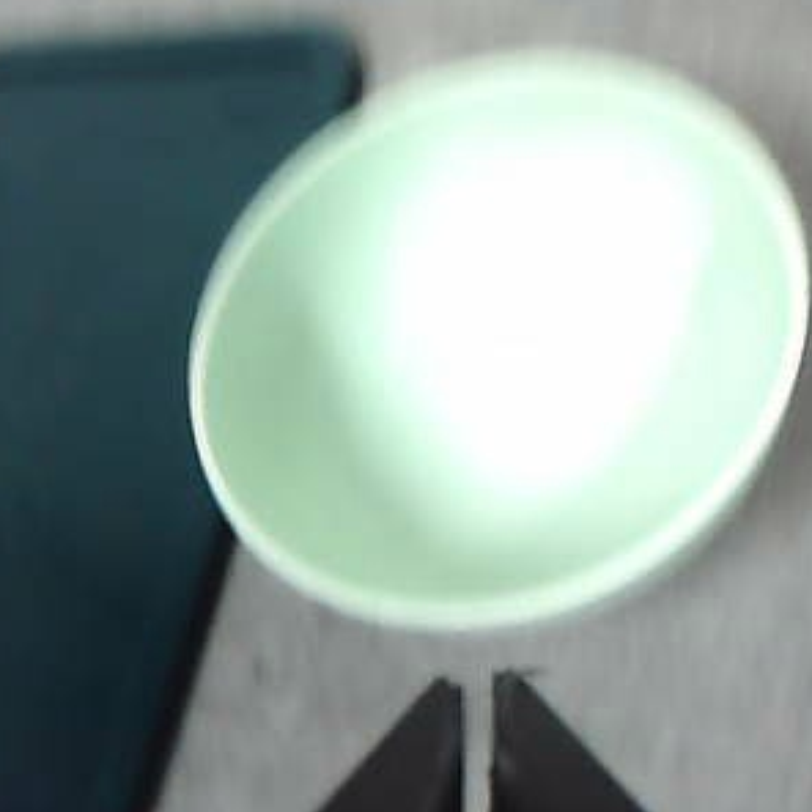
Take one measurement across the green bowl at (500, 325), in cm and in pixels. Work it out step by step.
Real size: about 13.6 cm
Edges: (193, 340), (802, 340)
Size in the image = 802 - 193 = 609 px
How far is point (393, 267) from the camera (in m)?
0.33
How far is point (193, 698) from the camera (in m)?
0.31
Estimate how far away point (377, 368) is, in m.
0.33
